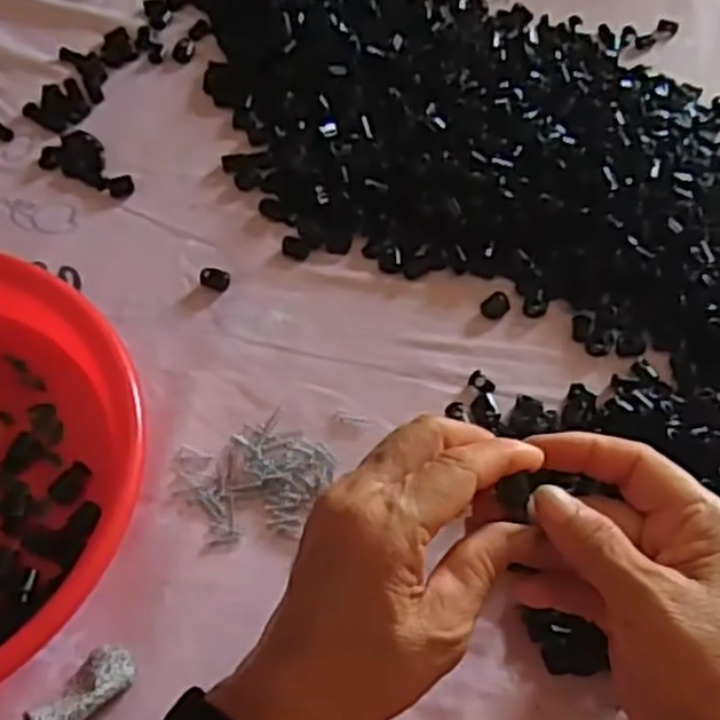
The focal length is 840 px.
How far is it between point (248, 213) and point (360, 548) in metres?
0.278

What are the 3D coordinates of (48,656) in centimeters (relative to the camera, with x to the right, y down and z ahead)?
(-13.7, 13.1, 36.5)

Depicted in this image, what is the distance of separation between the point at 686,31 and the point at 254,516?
448mm

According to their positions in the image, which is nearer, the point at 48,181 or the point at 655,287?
the point at 655,287

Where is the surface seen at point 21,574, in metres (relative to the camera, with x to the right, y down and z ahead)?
(-0.153, 0.098, 0.381)

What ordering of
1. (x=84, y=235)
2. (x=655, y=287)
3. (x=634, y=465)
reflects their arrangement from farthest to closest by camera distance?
1. (x=84, y=235)
2. (x=655, y=287)
3. (x=634, y=465)

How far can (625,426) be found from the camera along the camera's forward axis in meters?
0.407

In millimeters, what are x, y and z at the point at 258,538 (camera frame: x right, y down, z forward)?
(-48, 86, 395)

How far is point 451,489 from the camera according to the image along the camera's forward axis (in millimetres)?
294

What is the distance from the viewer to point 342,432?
42.9cm

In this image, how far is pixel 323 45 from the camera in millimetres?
572

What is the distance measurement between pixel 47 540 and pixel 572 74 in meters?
0.413

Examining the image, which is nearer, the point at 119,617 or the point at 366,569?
the point at 366,569

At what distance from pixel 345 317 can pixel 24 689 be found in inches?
9.56

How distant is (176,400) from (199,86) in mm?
236

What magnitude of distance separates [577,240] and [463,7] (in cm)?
22.8

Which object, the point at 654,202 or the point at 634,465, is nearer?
the point at 634,465

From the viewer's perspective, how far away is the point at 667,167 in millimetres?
485

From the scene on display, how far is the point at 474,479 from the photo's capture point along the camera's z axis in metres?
0.300

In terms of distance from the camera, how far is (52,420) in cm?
43.4

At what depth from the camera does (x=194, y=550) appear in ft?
1.286

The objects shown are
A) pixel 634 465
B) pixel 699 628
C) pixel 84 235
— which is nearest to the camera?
pixel 699 628

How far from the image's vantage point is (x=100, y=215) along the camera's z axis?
51.6 centimetres
